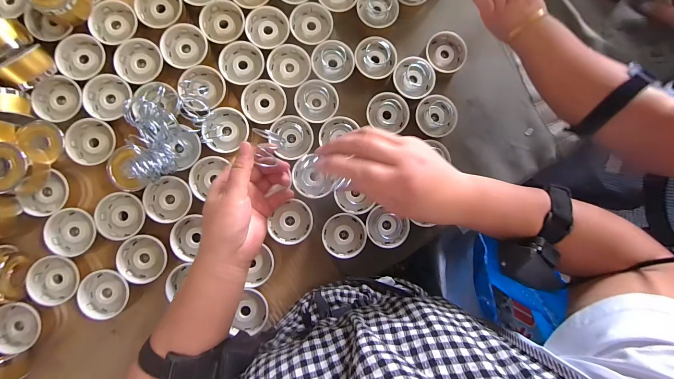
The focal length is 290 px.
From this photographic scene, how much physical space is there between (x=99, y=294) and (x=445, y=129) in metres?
0.58

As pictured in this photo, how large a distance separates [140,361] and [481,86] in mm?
610

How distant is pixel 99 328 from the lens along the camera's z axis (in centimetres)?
45.7

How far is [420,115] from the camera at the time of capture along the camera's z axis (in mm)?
466

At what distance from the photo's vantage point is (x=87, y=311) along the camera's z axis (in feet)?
1.31

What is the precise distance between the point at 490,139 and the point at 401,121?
16.8cm

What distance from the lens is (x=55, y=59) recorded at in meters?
0.41

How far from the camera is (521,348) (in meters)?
0.26

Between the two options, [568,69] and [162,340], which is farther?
[568,69]

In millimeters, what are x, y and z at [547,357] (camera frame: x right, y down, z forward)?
(176, 141, 241)

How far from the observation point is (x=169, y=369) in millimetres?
292

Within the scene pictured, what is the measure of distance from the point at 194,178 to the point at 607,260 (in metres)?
0.51

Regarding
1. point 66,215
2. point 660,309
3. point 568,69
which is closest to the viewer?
point 660,309

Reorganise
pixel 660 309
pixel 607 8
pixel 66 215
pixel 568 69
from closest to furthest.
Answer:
pixel 660 309 → pixel 568 69 → pixel 66 215 → pixel 607 8

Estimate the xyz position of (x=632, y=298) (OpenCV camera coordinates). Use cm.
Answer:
(25.8, 9.5, 25.2)

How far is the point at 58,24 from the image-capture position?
407mm

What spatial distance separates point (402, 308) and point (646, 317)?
0.663 feet

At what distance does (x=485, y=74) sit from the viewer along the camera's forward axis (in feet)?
1.64

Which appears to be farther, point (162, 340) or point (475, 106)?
point (475, 106)

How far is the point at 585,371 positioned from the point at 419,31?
49.4cm

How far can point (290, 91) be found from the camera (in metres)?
0.44

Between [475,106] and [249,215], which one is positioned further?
[475,106]

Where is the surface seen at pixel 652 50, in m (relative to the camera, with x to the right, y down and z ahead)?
(0.535, -0.237, 0.489)
